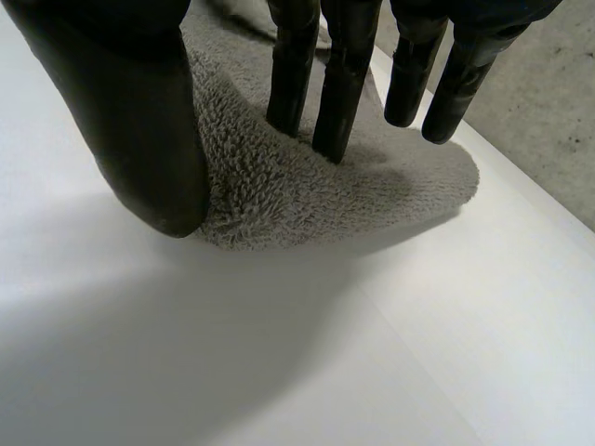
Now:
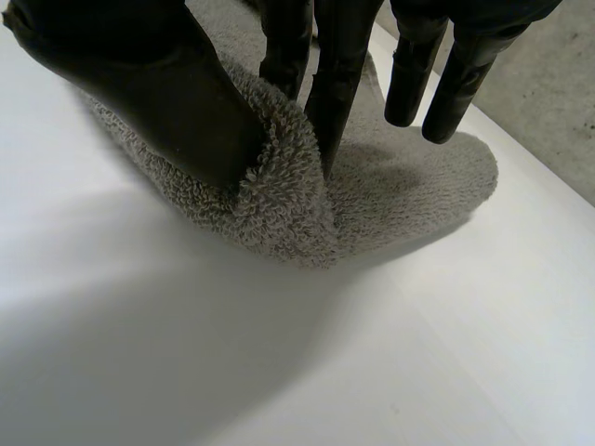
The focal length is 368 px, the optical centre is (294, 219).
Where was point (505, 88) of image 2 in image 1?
[491, 101]
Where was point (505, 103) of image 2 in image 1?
[491, 116]
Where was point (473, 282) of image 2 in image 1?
[462, 300]
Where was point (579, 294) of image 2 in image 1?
[569, 311]
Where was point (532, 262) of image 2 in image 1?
[521, 279]
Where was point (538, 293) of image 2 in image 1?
[528, 311]
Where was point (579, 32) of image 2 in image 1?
[563, 47]
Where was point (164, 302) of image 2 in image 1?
[127, 330]
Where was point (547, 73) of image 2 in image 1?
[531, 87]
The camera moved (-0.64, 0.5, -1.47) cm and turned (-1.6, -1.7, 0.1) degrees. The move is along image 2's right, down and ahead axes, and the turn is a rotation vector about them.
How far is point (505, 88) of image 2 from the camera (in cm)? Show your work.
In image 1: (491, 101)
Lens distortion: small
Corrected for the turn = (491, 101) rotated by (1.6, 1.7, -0.1) degrees = (507, 87)
Parallax in x = 507 − 505 = 2 px, too small to triangulate
Depth ≈ 59.3 cm
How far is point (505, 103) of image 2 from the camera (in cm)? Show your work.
In image 1: (491, 116)
Lens distortion: small
Corrected for the turn = (491, 116) rotated by (1.6, 1.7, -0.1) degrees = (507, 103)
Parallax in x = 507 − 505 = 2 px, too small to triangulate
Depth ≈ 59.7 cm
